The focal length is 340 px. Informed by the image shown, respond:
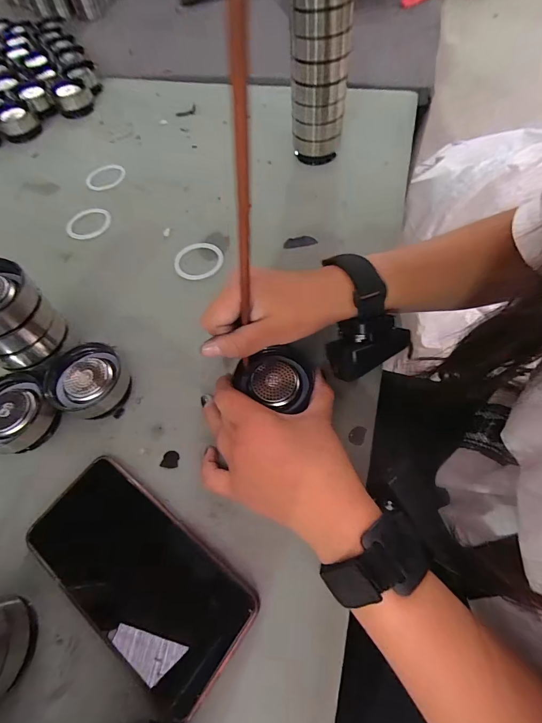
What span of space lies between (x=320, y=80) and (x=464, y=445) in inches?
15.93

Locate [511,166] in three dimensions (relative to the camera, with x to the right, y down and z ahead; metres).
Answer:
(0.339, -0.275, 0.482)

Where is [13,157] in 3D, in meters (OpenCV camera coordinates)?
(-0.386, -0.304, 0.512)

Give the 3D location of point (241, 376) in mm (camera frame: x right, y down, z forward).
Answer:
(-26, 13, 295)

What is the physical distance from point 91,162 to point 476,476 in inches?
24.28

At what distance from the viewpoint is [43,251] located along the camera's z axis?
39.3 centimetres

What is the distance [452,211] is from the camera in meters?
0.533

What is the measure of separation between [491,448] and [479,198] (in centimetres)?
39.9

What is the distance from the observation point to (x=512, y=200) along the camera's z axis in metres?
0.466

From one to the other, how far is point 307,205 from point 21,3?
1046mm

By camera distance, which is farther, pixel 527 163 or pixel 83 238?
pixel 527 163

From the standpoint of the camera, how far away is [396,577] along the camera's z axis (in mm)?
185

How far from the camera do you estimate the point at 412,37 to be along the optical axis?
61.6 cm

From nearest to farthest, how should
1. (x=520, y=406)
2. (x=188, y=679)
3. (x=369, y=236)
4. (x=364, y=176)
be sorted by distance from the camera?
1. (x=520, y=406)
2. (x=188, y=679)
3. (x=369, y=236)
4. (x=364, y=176)

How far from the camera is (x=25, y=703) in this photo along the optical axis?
21.3cm

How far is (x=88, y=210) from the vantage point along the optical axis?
441mm

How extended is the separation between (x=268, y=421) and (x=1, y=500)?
23.0cm

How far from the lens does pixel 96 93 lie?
1.910 feet

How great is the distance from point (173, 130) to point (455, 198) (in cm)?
44.9

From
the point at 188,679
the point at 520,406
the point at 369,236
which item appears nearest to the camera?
the point at 520,406

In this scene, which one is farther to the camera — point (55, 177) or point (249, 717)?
point (55, 177)

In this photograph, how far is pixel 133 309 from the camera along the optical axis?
1.203ft

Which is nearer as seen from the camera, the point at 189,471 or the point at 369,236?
the point at 189,471
